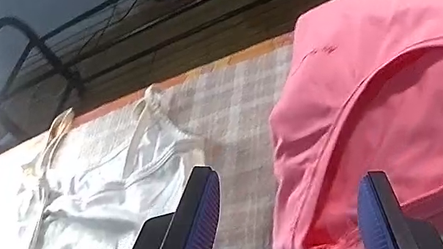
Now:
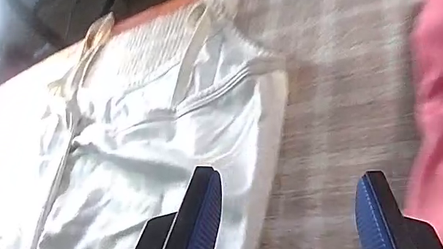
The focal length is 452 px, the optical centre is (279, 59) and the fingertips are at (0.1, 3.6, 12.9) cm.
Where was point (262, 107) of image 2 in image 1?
[186, 176]
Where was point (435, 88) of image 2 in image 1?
[280, 150]
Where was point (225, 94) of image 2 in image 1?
[160, 168]
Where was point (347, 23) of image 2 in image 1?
[248, 112]
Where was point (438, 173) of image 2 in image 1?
[287, 203]
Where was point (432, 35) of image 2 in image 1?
[279, 117]
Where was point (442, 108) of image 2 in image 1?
[285, 163]
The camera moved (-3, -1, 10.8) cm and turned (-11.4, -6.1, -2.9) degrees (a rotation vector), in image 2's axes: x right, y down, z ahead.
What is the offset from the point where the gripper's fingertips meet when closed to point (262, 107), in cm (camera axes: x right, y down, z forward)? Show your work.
Same point in image 1: (186, 176)
Lens distortion: too large to triangulate
Depth by eye ≈ 29.7 cm
Right of the camera = (x - centre x) × depth / focal length = (262 - 279) × 29.7 / 452 = -1.1 cm
Down from the camera = (y - centre y) × depth / focal length = (107 - 59) × 29.7 / 452 = 3.2 cm
From the fingertips = (right, down, depth) - fingertips = (-1.1, 3.2, 29.7) - (0.1, 3.6, 12.9) = (-1.2, -0.4, 16.8) cm
If I closed now, would that point be between the fingertips? no
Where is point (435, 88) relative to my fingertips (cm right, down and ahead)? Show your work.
Same point in image 1: (280, 150)
Lens distortion: small
With the camera's turn undone = (280, 150) rotated by (11.4, 6.1, 2.9) degrees = (326, 60)
Shift in x = 326 - 435 = -109 px
Pixels from centre = 326 - 279 = 47 px
Depth = (focal length × move right - pixels from centre × move ahead) / shift = (452 × (-3) - 47 × 10.8) / (-109) = (-1356 - 507.6) / (-109) = -1863.6 / (-109) = 17.1 cm
Right of the camera ≈ 6.2 cm
Down from the camera ≈ 1.1 cm
From the fingertips = (right, down, depth) - fingertips = (6.2, 1.1, 17.1) - (0.1, 3.6, 12.9) = (6.1, -2.5, 4.2) cm
If I closed now, would that point be between the fingertips? no
